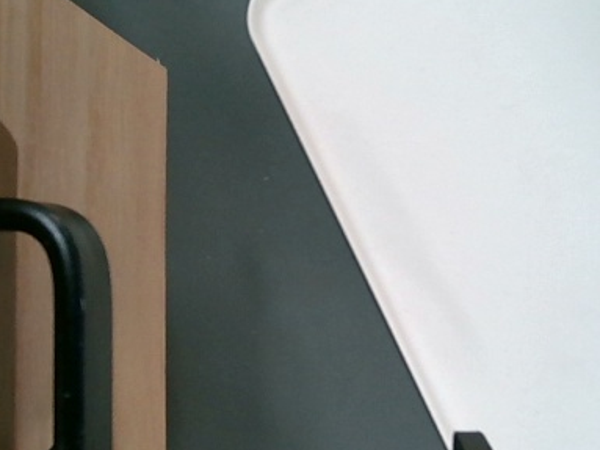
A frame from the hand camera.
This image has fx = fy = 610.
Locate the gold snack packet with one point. no gold snack packet in this image
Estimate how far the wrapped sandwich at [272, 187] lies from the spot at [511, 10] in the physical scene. no wrapped sandwich in this image
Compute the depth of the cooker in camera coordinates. not visible
i need the depth for the black bar handle about 4.8 inches
